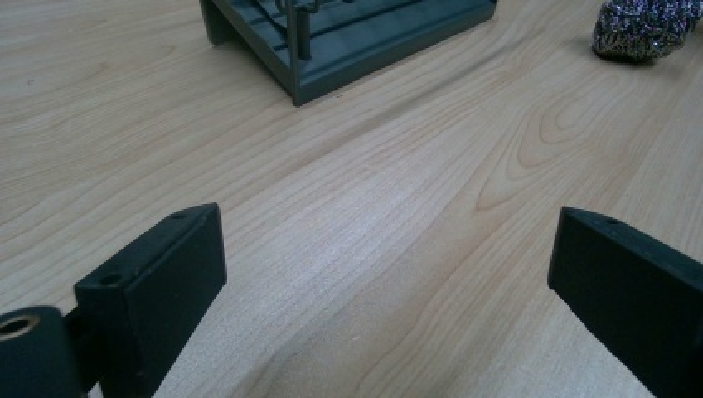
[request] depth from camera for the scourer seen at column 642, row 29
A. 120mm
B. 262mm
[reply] B
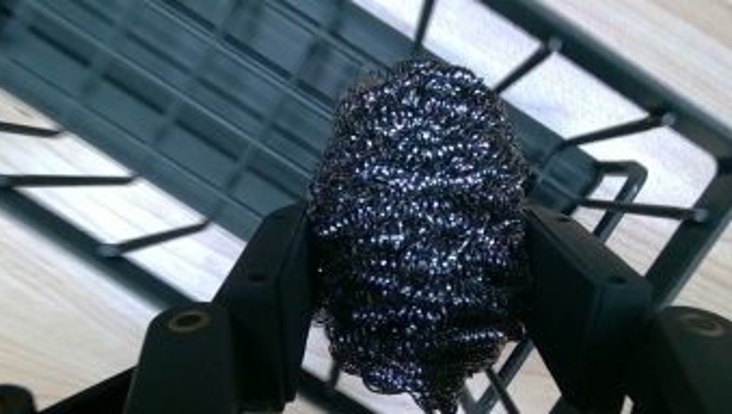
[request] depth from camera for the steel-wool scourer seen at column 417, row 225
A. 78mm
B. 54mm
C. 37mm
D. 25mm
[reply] A
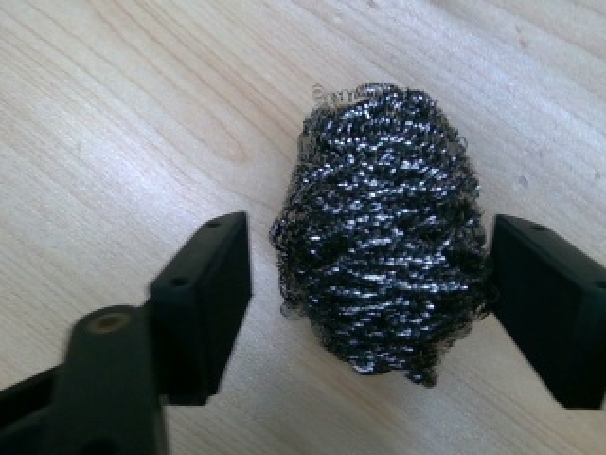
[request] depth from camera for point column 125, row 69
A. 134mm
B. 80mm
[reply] A
